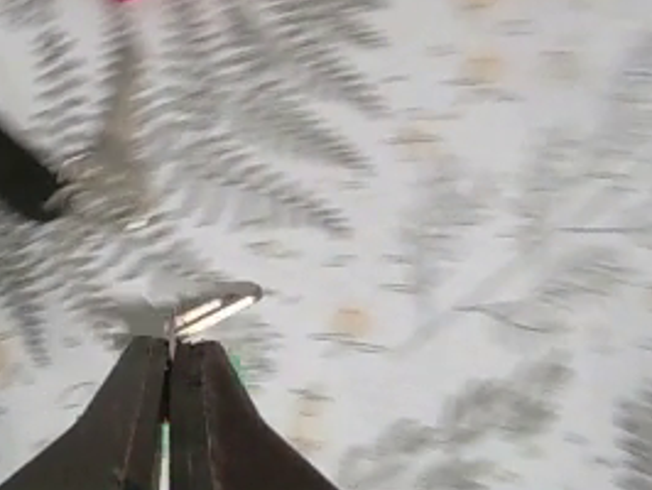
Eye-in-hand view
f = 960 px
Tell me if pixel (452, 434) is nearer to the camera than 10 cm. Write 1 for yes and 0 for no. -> 0
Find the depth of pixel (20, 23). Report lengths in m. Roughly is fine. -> 0.26 m
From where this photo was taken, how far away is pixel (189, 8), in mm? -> 271 mm
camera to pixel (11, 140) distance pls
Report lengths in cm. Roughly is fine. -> 25 cm
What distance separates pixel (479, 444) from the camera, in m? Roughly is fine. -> 0.31 m
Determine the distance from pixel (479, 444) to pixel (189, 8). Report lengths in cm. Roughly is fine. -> 16 cm
